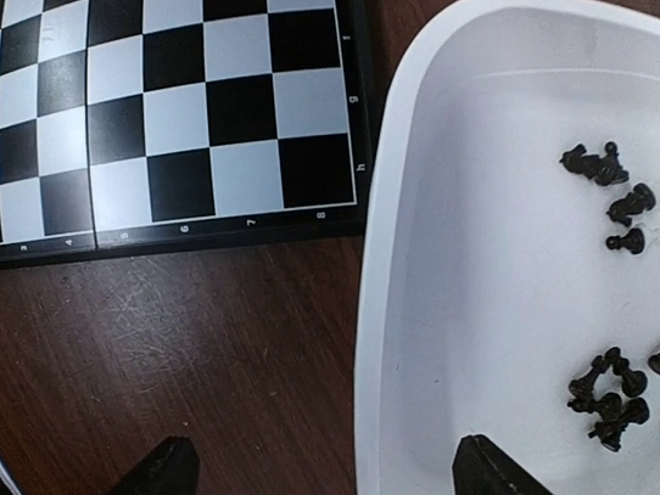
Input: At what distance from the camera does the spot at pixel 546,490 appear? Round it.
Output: It's about 6 centimetres away.
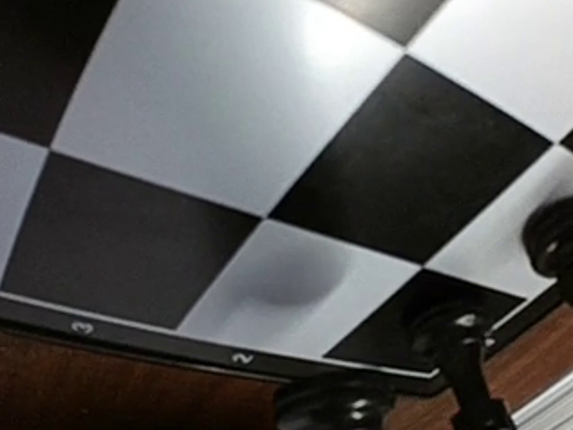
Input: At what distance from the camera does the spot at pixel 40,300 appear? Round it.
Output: It's about 9 centimetres away.
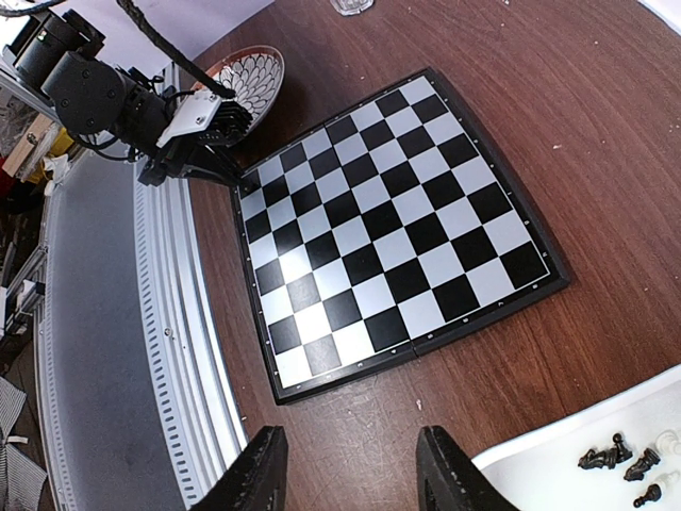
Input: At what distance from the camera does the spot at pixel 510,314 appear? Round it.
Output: It's about 27 centimetres away.
